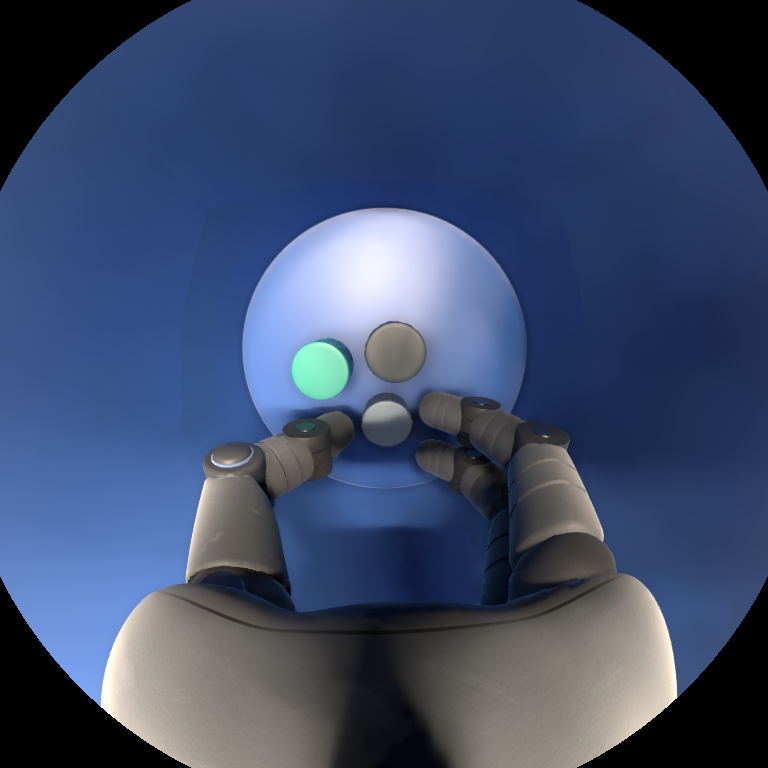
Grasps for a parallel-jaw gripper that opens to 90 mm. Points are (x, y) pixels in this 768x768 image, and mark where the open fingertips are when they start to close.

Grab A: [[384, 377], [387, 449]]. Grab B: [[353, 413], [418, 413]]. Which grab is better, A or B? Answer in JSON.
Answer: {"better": "B", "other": "blocked"}

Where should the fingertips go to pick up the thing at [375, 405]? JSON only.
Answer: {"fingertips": [[347, 415], [424, 414]]}

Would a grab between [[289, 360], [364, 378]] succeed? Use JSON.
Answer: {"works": false, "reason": "blocked"}

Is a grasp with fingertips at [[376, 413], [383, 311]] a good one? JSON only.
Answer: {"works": false, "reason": "misses"}

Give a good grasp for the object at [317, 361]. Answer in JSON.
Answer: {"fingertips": [[298, 332], [355, 397]]}

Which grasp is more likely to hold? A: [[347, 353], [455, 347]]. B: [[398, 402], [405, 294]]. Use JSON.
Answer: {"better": "B", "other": "blocked"}

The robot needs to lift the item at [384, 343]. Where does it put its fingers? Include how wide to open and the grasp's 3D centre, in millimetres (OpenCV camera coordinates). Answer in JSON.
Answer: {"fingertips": [[361, 297], [427, 396]], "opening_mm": 75, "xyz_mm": [8, -22, 159]}

